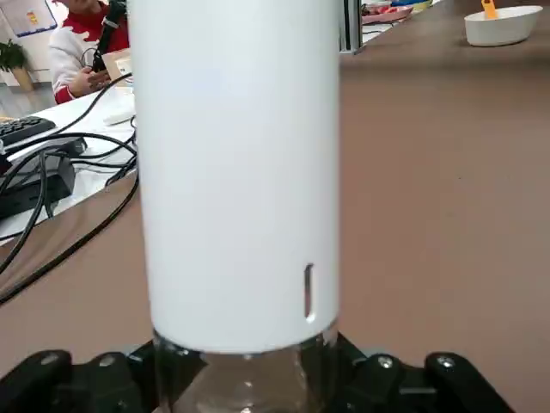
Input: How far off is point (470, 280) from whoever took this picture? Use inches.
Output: Maybe 7.5 inches.
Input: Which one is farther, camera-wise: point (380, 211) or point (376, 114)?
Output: Point (376, 114) is the farther one.
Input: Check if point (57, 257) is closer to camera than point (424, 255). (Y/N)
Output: N.
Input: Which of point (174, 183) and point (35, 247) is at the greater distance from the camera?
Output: It would be point (35, 247).
